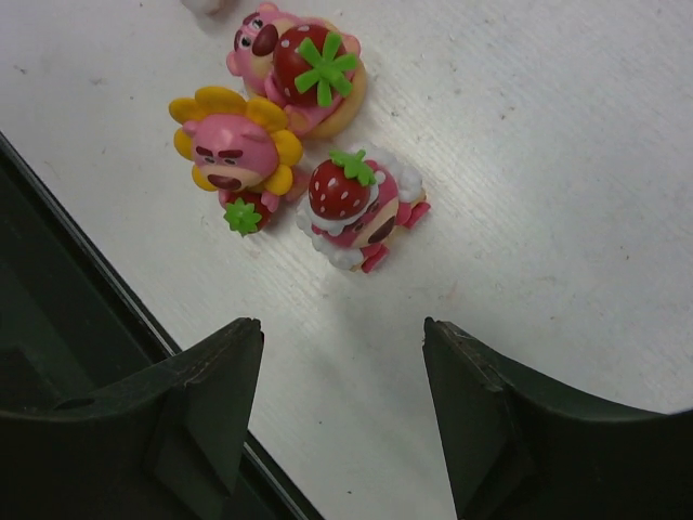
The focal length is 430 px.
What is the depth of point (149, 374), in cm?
9.2
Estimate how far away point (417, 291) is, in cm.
20.4
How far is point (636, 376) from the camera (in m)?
0.185
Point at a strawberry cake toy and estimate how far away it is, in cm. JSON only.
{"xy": [366, 195], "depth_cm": 14.5}
